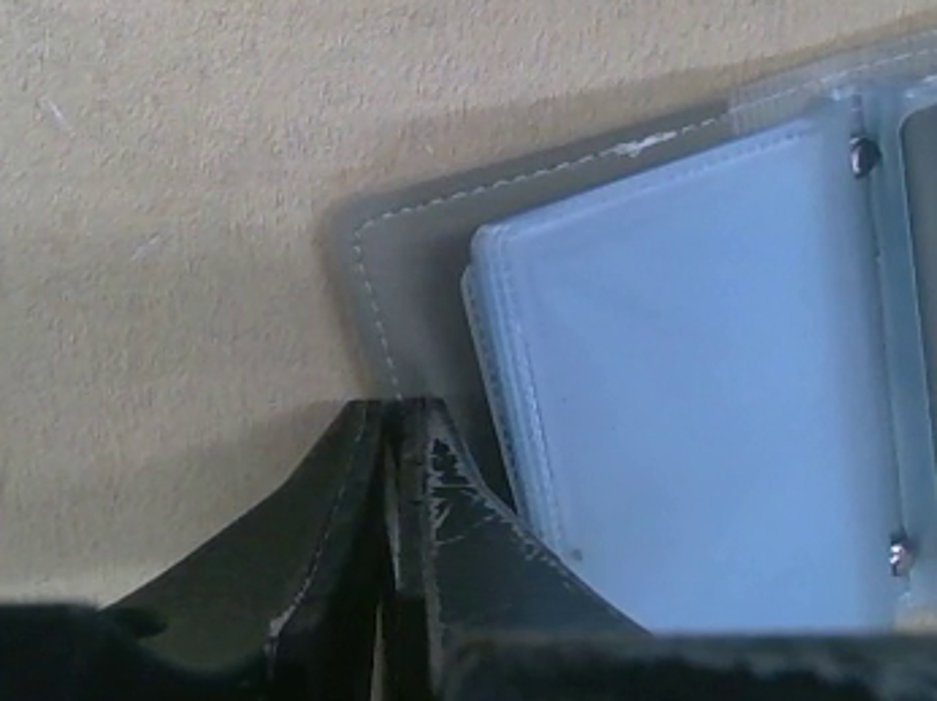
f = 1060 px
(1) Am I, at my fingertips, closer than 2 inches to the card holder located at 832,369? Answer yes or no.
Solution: No
